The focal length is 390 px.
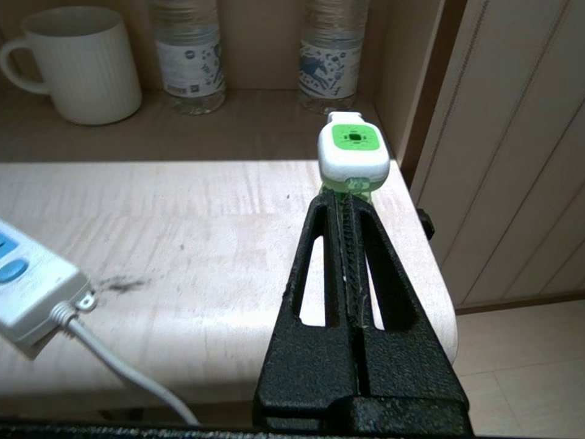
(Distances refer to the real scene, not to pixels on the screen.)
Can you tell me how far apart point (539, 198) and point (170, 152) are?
777 mm

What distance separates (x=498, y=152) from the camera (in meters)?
0.71

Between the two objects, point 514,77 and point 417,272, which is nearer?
point 417,272

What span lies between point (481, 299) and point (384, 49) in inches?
36.03

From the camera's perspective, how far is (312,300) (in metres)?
0.27

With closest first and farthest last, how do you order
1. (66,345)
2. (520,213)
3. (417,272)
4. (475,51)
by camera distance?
(66,345) → (417,272) → (475,51) → (520,213)

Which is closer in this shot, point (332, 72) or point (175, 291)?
point (175, 291)

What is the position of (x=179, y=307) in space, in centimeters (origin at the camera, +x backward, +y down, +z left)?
(-27.9, 6.2, 7.9)

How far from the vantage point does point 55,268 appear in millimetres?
265

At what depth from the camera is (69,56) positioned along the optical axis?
0.39m

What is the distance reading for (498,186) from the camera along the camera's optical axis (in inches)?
30.69

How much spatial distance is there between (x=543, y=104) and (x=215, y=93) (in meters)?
0.55

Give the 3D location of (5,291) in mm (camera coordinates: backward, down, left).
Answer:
(-251, 45, 180)

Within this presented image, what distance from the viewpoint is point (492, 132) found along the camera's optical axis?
2.215ft

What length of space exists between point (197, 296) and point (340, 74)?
0.28 m

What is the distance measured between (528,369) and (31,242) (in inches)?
48.34

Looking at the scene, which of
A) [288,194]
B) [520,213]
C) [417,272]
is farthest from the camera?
[520,213]

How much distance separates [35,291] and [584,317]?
1.44 m

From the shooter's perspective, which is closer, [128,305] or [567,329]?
[128,305]

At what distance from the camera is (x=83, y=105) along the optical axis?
1.386 ft

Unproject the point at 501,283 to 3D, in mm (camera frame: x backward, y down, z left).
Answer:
(-1069, 179, -583)

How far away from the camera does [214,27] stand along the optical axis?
411 millimetres

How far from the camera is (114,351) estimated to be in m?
0.26
